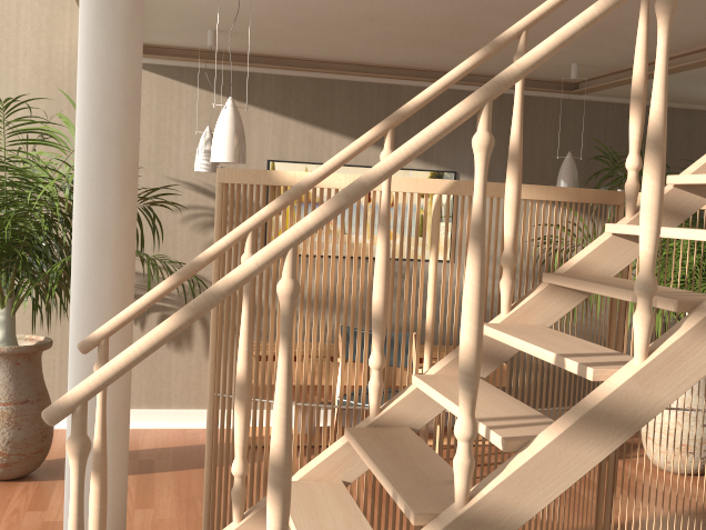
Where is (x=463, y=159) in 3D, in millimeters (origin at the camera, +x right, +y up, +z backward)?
(772, 736, -6852)

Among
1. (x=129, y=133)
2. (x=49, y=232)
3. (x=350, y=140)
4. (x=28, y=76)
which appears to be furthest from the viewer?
(x=350, y=140)

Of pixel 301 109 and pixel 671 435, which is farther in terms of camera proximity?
pixel 301 109

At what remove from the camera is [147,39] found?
240 inches

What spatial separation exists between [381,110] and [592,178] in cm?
163

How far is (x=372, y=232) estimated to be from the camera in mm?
3273

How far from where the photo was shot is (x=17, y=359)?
16.9ft

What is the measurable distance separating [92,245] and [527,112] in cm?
440

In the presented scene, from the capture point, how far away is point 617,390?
2252 mm

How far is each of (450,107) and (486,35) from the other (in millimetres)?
1579

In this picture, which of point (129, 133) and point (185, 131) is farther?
point (185, 131)

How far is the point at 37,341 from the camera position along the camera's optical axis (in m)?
5.45

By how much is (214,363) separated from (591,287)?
53.0 inches

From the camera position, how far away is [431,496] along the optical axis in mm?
2390

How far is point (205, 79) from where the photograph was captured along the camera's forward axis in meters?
6.48

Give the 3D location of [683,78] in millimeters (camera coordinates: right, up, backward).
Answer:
(1984, 1121, -5845)

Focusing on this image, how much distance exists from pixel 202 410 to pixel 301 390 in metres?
0.83

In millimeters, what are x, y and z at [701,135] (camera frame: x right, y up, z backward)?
(2575, 962, -7191)

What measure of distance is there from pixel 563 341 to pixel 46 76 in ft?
14.9

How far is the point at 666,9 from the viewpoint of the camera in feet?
7.28

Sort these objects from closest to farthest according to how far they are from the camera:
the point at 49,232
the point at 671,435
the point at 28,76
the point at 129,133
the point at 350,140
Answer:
the point at 129,133
the point at 49,232
the point at 671,435
the point at 28,76
the point at 350,140

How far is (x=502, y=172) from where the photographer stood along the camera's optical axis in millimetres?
6913

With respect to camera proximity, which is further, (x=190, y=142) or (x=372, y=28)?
(x=190, y=142)
